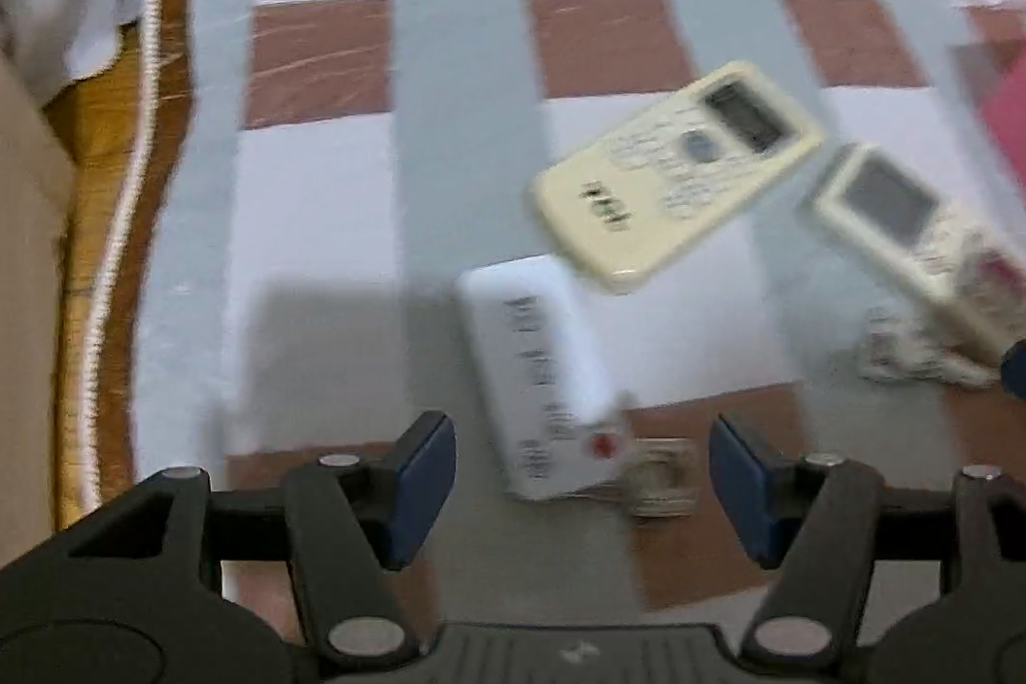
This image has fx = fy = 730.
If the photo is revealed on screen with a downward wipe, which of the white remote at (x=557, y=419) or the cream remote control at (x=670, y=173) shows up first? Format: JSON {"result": "the cream remote control"}
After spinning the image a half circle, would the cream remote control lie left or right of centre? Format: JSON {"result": "left"}
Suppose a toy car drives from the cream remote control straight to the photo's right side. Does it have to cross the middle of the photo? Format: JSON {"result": "no"}
